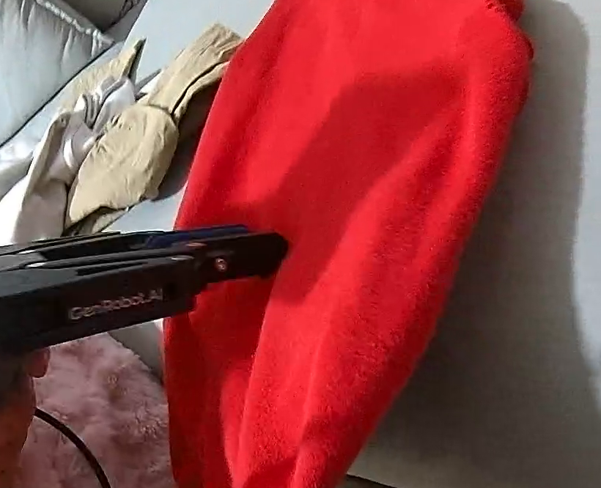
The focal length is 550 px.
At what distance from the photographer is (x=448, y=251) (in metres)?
0.167

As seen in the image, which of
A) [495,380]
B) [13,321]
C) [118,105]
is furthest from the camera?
[118,105]

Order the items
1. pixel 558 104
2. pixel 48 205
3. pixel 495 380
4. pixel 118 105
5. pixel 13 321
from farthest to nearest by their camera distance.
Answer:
pixel 118 105 → pixel 48 205 → pixel 558 104 → pixel 495 380 → pixel 13 321

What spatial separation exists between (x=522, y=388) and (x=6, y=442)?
19.7cm

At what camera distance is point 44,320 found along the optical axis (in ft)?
0.503

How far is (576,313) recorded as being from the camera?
169 mm

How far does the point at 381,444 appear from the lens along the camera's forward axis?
0.196 m

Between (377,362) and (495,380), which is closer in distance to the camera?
(377,362)

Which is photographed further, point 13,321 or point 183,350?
point 183,350

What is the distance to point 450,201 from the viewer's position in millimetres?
176

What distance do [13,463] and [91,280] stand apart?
9.7 centimetres

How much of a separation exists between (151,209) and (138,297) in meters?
0.204

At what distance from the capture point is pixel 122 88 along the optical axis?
50.3 centimetres

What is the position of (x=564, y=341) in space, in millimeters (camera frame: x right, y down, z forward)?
(90, 29, 167)

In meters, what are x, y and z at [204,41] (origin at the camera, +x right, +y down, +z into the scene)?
(-0.068, -0.156, 0.390)

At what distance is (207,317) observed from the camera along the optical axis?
242mm

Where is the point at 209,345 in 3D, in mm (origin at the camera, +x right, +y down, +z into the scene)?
(-40, 45, 236)

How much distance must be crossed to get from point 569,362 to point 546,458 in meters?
0.033

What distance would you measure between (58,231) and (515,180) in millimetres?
333

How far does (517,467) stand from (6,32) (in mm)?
917

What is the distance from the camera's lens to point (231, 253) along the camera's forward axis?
0.714 feet

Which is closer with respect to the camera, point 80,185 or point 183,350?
point 183,350

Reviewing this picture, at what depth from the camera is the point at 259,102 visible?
30.6 centimetres
